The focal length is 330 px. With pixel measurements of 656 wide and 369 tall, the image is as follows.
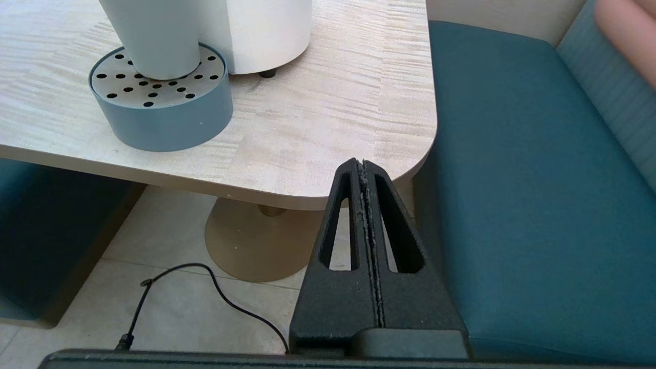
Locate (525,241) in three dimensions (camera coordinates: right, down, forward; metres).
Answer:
(0.328, 0.094, 0.550)

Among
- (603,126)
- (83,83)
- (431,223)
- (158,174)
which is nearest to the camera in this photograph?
(158,174)

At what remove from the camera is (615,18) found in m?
0.845

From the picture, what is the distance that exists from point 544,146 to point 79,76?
81.6 cm

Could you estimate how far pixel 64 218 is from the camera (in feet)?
2.398

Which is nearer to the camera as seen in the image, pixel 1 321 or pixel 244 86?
pixel 244 86

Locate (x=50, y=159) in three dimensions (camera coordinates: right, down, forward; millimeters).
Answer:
(-251, -23, 292)

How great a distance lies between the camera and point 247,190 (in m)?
0.269

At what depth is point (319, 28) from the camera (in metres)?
0.458

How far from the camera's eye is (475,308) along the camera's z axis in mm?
482

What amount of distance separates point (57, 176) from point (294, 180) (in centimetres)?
70.2

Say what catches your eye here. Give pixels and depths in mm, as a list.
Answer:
- floor (204, 277): 881 mm

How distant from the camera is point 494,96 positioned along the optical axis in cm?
81.6

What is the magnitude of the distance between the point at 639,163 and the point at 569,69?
1.266 ft

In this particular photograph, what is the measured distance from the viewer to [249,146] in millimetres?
298

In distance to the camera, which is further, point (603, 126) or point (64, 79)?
point (603, 126)

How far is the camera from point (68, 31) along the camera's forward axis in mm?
432

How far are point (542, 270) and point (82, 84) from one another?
676 millimetres
